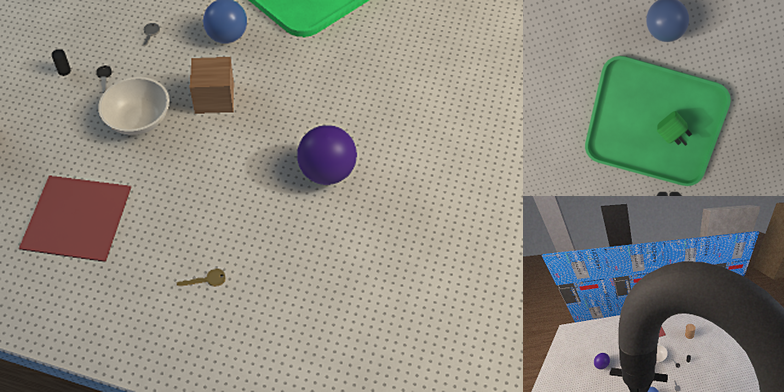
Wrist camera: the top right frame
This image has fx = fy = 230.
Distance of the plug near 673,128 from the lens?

about 0.339 m

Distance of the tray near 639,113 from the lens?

about 0.371 m

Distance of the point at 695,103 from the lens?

about 0.364 m

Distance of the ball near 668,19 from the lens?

about 0.284 m

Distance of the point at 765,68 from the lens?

about 0.350 m

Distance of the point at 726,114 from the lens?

about 0.358 m

